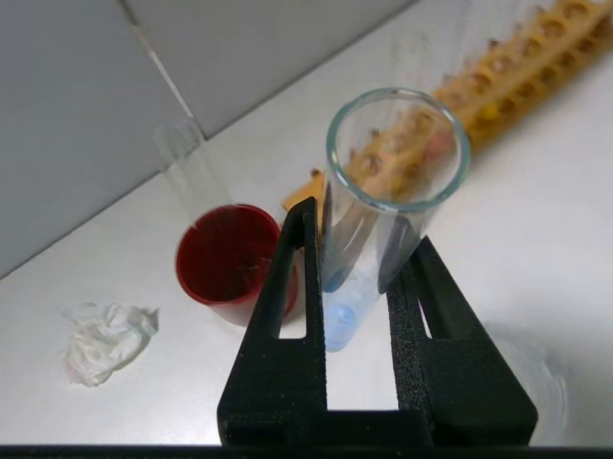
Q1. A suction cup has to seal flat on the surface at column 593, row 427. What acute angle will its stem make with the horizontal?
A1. approximately 90 degrees

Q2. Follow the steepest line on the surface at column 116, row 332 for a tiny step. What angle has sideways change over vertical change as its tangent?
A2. approximately 51 degrees

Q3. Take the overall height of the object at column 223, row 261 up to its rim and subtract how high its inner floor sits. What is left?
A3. approximately 79 mm

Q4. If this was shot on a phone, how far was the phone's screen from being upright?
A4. approximately 61 degrees

